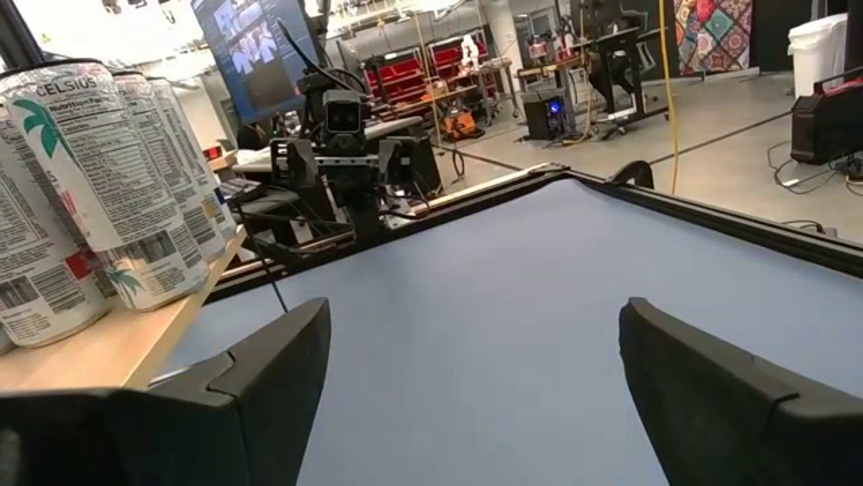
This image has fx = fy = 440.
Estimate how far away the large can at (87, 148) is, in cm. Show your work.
Real size ≈ 15.1 cm
Opposite edges: (44, 64), (166, 301)
Size in the image = √((166 - 44)² + (301 - 64)²) = 267 px
Depth = focal length × real size / size in the image = 440 × 15.1 / 267 = 24.9 cm
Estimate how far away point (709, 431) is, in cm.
7.3
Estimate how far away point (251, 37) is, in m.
1.319
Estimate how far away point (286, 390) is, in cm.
7.9
